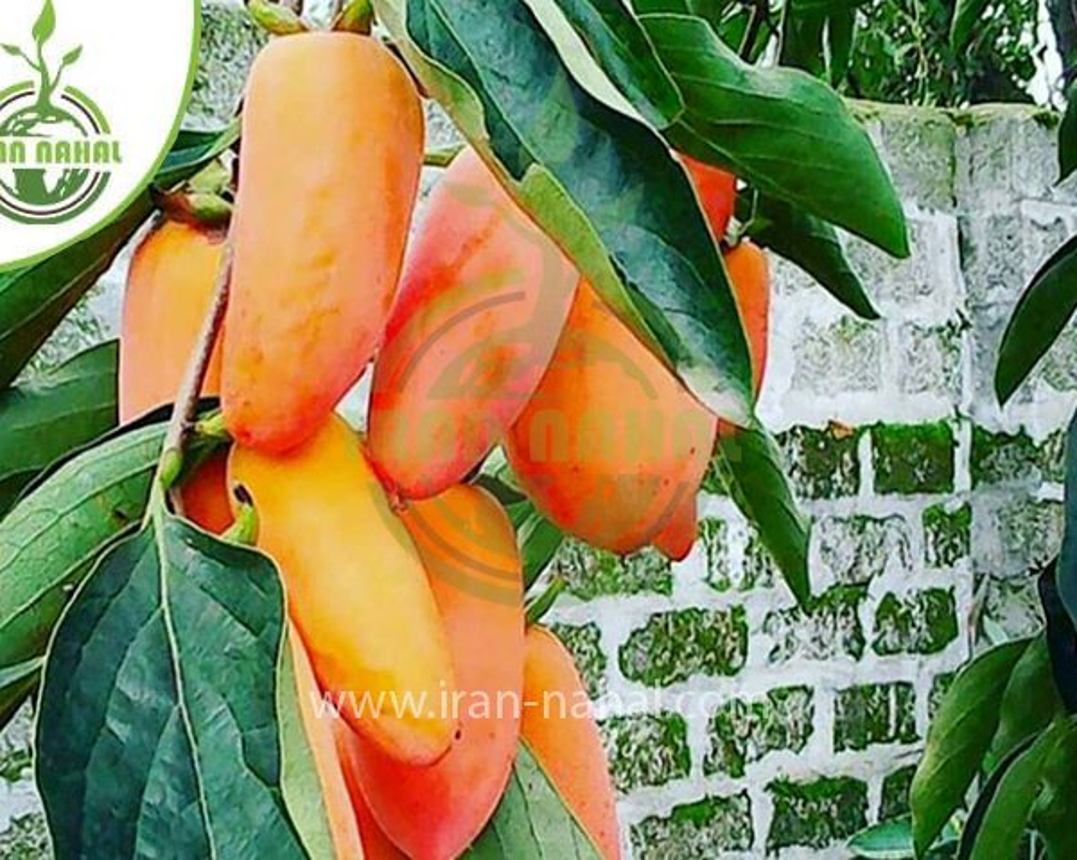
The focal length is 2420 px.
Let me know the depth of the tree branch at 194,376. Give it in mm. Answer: 596 mm.
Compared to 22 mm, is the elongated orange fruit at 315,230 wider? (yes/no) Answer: Yes.
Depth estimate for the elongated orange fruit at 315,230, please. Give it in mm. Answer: 581 mm.
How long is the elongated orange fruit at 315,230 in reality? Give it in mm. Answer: 102 mm.
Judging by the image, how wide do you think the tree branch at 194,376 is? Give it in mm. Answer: 5 mm.
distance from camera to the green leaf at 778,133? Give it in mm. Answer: 659 mm.
